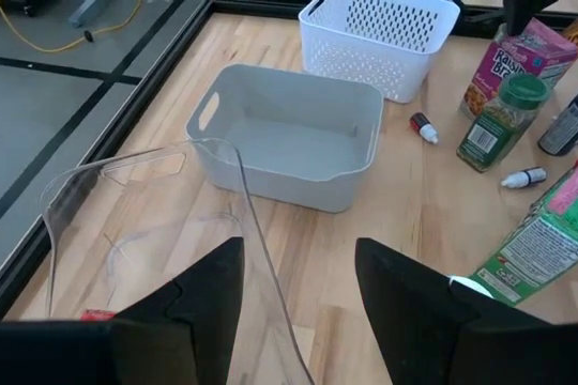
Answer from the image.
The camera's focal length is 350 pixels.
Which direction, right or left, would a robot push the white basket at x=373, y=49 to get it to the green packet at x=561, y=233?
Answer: Right
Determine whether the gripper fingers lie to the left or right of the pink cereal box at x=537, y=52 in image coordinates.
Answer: Left
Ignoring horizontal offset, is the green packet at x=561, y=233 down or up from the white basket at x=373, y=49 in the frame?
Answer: Down
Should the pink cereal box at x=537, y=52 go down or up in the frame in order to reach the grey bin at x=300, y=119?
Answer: Down
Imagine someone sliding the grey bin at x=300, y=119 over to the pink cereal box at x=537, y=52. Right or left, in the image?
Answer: Right
